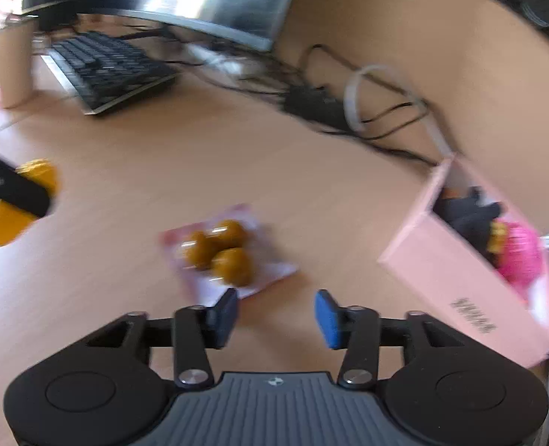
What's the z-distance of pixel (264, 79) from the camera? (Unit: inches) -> Depth: 18.0 inches.
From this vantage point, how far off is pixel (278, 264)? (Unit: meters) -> The depth is 0.217 meters.
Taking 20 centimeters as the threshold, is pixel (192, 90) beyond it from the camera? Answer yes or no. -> Yes
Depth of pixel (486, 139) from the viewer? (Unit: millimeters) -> 306 millimeters.
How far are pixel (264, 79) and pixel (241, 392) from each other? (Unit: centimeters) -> That's roughly 50.1 centimeters.
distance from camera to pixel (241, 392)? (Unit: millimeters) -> Its depth is about 51 millimeters.
